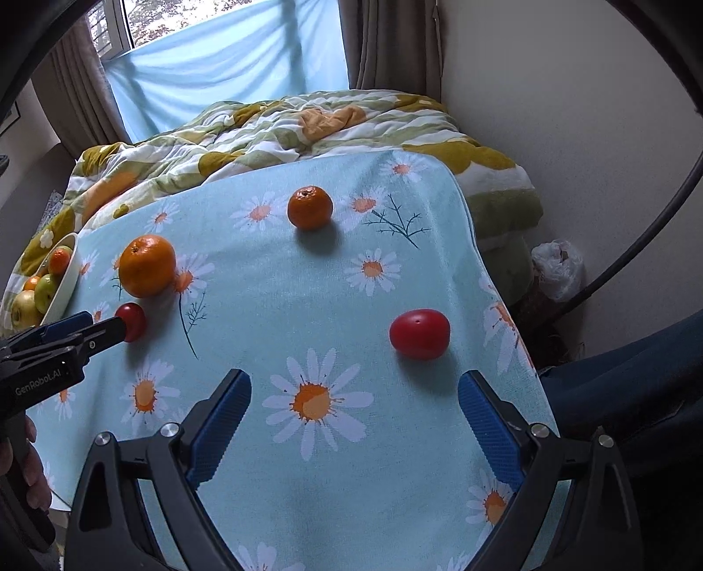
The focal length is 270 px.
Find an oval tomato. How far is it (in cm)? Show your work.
Position in the image: (418, 334)
Opposite edges: (389, 334), (450, 334)
Span in pixels = 450 - 389 = 61 px
Real span ≈ 3.5 cm
Depth = focal length × real span / span in pixels = 270 × 3.5 / 61 = 15.5 cm
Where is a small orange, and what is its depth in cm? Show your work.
Position in the image: (311, 207)
Opposite edges: (287, 208), (333, 208)
Span in pixels = 333 - 287 = 46 px
Real span ≈ 3.7 cm
Depth = focal length × real span / span in pixels = 270 × 3.7 / 46 = 21.7 cm
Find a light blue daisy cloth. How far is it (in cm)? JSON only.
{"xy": [355, 462], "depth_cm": 12.9}
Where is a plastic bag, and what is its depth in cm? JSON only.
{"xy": [557, 260], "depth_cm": 50.1}
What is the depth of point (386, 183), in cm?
24.9
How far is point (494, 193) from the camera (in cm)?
37.4
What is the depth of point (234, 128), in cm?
83.3
